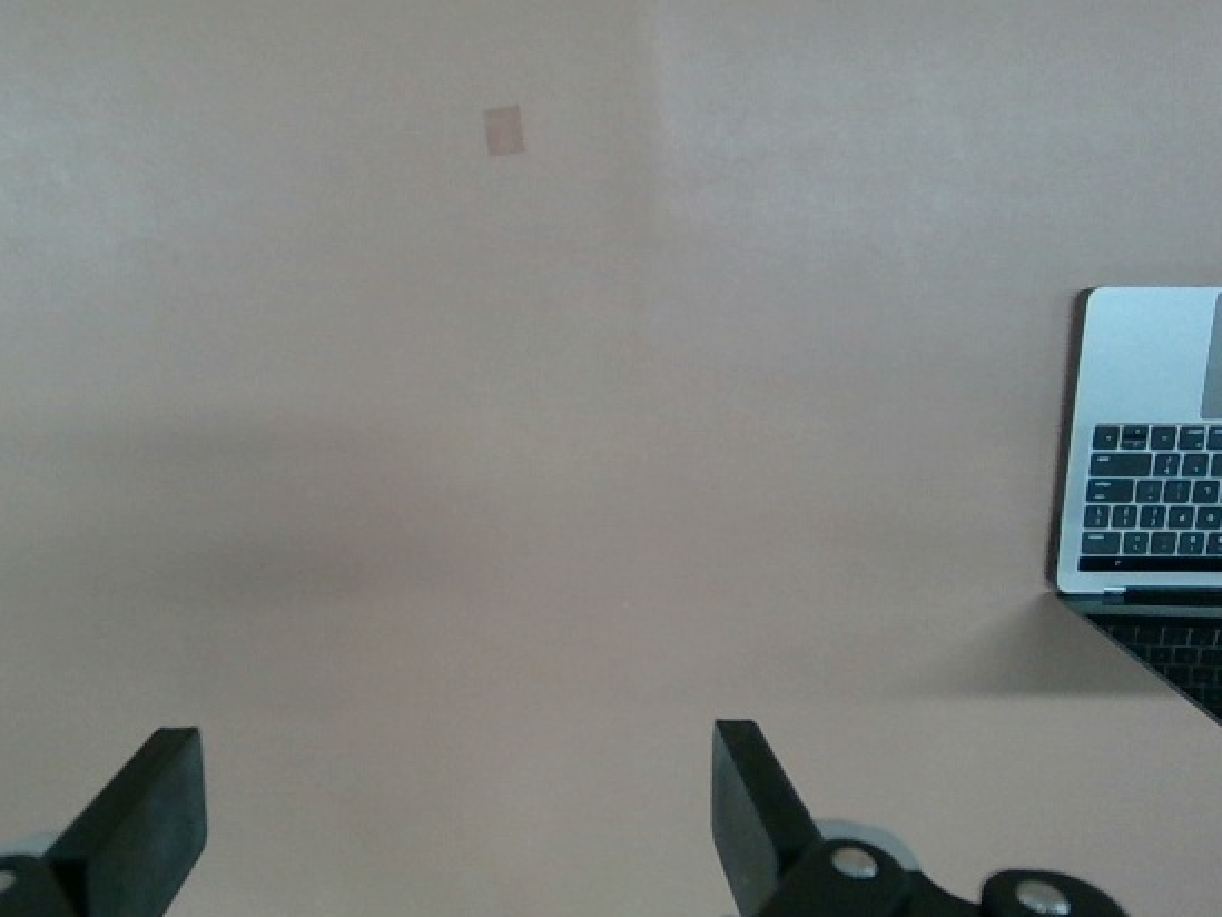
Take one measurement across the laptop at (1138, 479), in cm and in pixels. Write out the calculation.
Real size ~ 23.6 cm
Endpoints: (1138, 288), (1138, 657)
Apparent size = 657 - 288 = 369 px
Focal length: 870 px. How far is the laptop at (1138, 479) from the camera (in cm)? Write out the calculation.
Distance from the camera = focal length * real size / apparent size = 870 * 23.6 / 369 = 55.6 cm
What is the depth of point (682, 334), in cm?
57.5
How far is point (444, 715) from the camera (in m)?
0.624
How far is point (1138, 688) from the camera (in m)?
0.608
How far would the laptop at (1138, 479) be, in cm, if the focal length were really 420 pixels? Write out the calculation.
Distance from the camera = focal length * real size / apparent size = 420 * 23.6 / 369 = 26.9 cm
